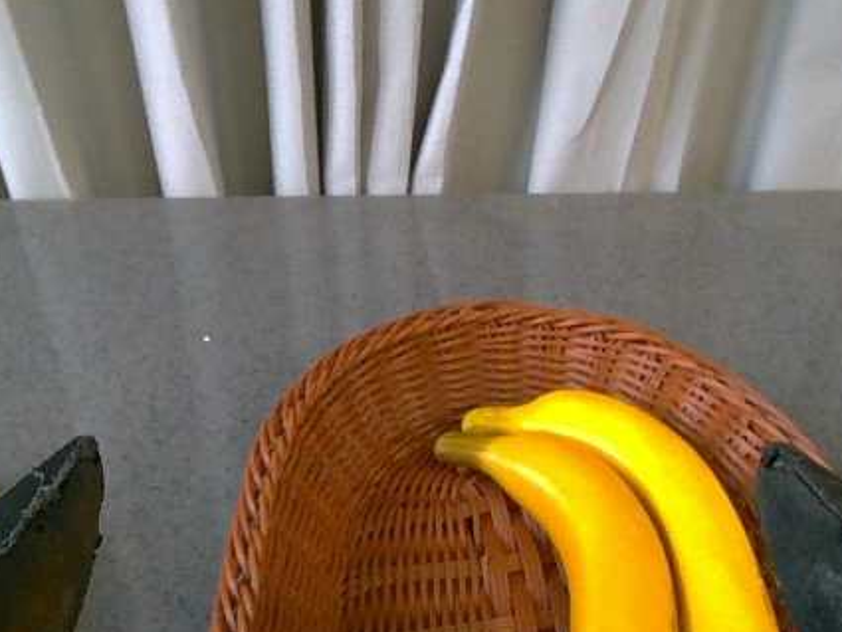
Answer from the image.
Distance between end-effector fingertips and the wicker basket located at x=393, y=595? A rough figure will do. Around 26 centimetres to the wicker basket located at x=393, y=595.
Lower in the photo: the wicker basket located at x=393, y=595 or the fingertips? The wicker basket located at x=393, y=595 is lower in the photo.
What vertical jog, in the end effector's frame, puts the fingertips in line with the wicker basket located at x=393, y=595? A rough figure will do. The up/down move of the end effector in its own frame that lines it up with the wicker basket located at x=393, y=595 is 21 centimetres down.
